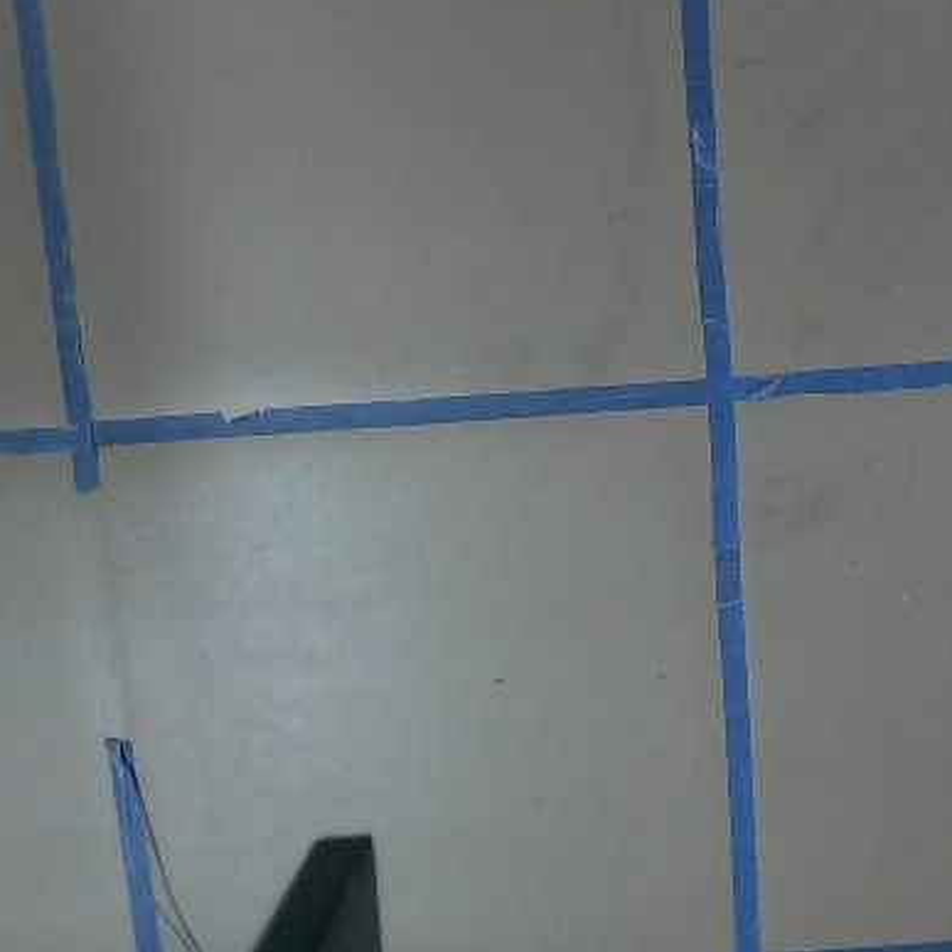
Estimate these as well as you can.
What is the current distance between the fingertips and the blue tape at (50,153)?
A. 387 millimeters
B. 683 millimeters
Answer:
A. 387 millimeters
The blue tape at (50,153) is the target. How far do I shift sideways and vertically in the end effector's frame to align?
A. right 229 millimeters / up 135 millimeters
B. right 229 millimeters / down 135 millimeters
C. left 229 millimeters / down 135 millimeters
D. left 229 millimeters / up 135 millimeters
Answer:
D. left 229 millimeters / up 135 millimeters
